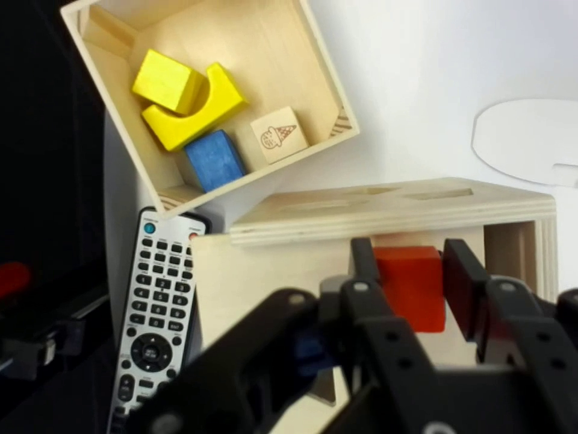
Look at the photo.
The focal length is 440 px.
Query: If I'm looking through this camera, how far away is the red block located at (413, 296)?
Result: Around 15.8 centimeters
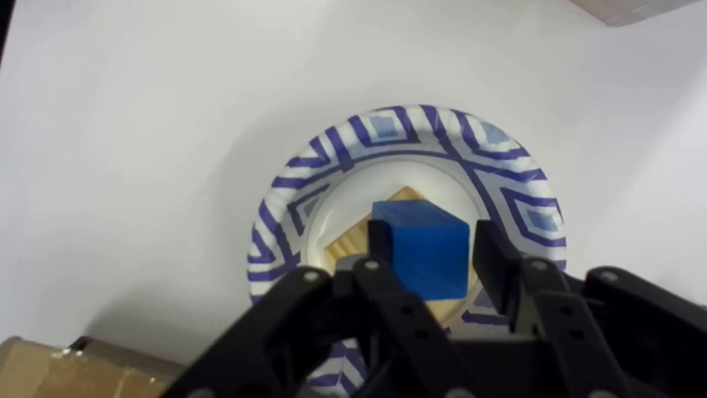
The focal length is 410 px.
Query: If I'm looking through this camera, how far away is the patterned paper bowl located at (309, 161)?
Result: Around 17.1 centimeters
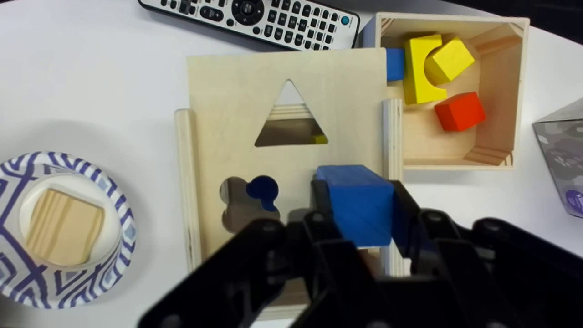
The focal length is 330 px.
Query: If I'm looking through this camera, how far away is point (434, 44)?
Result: Around 30.6 centimeters
